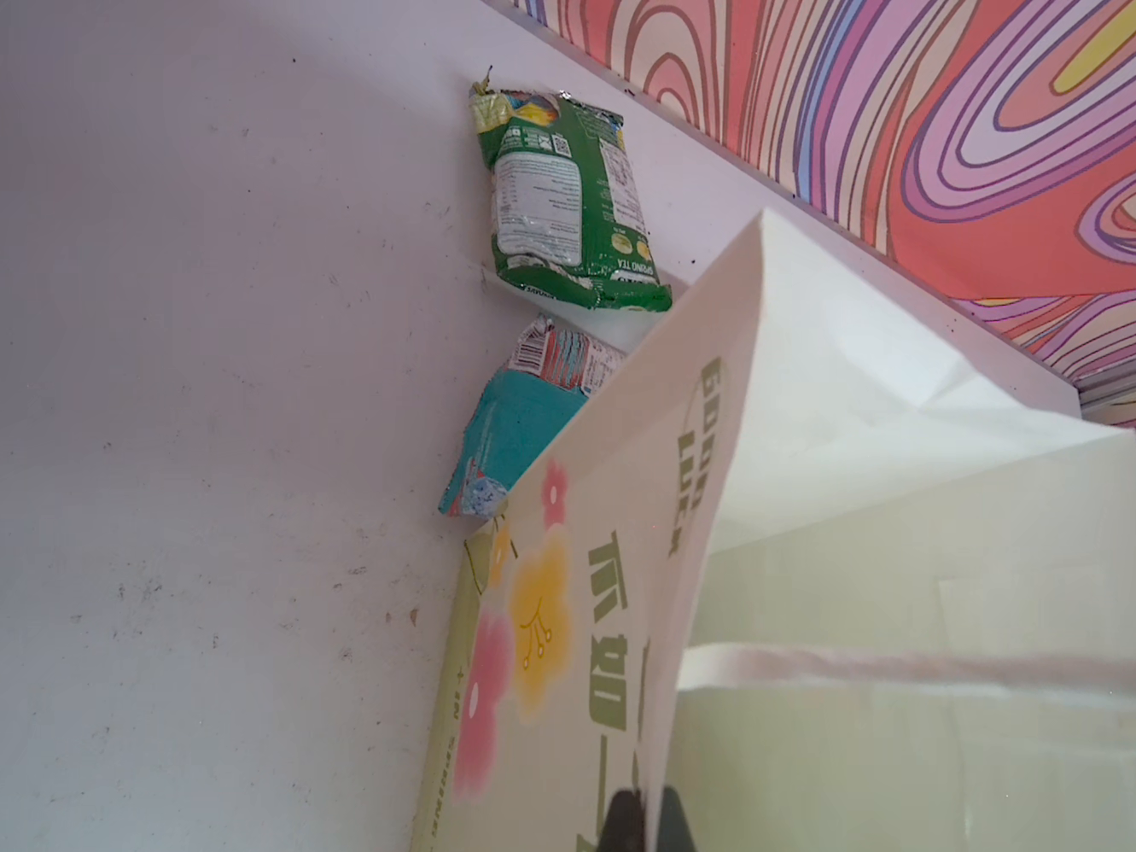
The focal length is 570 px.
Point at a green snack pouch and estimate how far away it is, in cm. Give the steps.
Pixel: (568, 222)
Edge pixels: (554, 95), (587, 307)
Apparent size = √((587 - 554)² + (307 - 95)²) = 215 px
Real size ≈ 13.5 cm
Depth = focal length · real size / apparent size = 570 · 13.5 / 215 = 35.8 cm
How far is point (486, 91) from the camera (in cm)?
36.7
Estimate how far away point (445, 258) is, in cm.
35.0
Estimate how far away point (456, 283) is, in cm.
34.9
